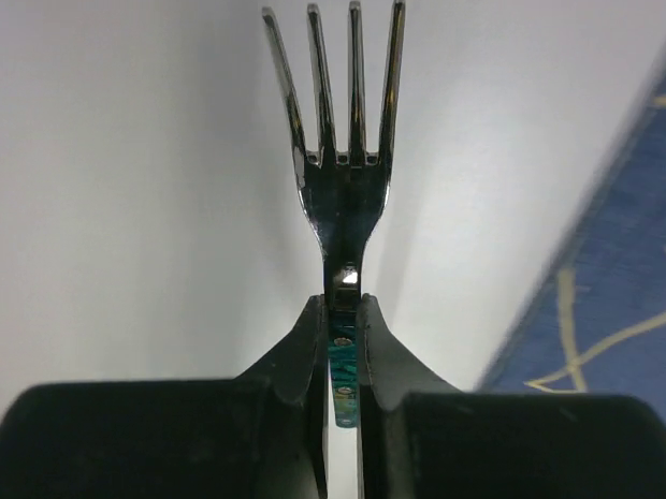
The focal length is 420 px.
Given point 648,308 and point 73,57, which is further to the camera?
point 648,308

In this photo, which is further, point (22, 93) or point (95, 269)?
point (95, 269)

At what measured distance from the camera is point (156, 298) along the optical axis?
232 mm

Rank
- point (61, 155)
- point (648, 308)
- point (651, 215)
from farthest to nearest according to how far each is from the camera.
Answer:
point (648, 308)
point (651, 215)
point (61, 155)

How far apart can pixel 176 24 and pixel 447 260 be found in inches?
6.49

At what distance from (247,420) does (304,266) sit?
191mm

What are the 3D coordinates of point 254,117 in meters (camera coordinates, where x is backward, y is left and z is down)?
(-0.182, 0.034, -0.057)

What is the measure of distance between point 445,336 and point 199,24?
0.674 feet

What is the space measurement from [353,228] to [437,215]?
99 mm

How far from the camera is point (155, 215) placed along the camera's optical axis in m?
0.205

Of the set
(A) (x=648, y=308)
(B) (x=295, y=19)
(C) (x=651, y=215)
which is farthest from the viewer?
(A) (x=648, y=308)

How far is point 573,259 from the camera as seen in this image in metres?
0.224

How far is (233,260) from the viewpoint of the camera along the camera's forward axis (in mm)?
220

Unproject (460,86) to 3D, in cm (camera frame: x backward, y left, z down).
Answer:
(-17.7, -5.4, -6.9)

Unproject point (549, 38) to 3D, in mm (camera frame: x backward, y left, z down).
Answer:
(-168, -88, -86)

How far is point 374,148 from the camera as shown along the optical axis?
0.612 feet

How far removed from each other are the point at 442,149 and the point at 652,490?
0.580 ft

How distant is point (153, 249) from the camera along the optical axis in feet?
0.708

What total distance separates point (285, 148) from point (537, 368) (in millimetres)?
213

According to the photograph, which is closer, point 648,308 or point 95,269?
point 95,269

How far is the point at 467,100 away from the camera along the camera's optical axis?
0.591 ft

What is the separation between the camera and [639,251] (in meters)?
0.220

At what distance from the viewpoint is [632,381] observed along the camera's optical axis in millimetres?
278
